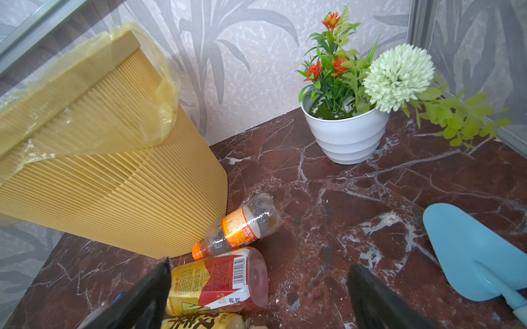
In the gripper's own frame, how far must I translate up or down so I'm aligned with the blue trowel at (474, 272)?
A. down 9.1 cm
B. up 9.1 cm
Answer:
A. down 9.1 cm
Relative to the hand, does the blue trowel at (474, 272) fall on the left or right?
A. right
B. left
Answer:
A. right
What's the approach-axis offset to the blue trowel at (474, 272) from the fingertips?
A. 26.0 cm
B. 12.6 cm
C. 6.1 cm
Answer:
C. 6.1 cm
